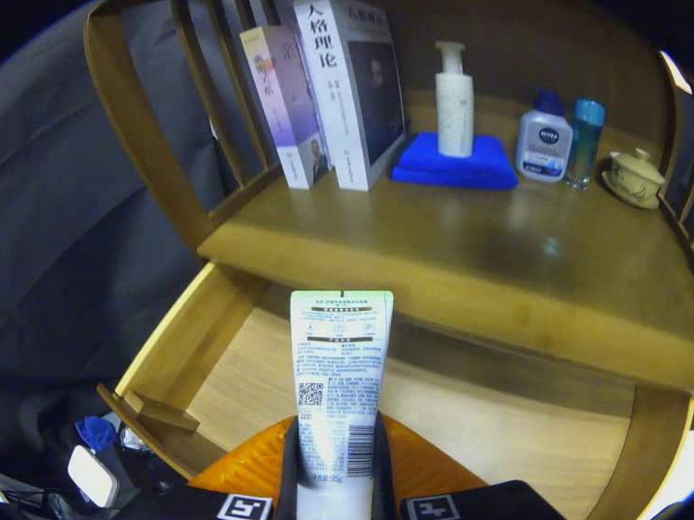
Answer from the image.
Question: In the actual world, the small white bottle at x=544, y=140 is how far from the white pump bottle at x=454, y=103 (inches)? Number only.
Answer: 4.3

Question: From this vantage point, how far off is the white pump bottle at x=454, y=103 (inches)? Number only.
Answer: 11.4

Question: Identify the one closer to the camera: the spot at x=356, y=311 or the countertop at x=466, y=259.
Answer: spot at x=356, y=311

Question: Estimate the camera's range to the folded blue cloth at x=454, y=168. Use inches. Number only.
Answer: 11.7

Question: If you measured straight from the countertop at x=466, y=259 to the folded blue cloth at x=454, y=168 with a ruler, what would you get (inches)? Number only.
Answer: 5.3

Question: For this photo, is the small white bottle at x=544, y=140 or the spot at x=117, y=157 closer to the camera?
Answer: small white bottle at x=544, y=140

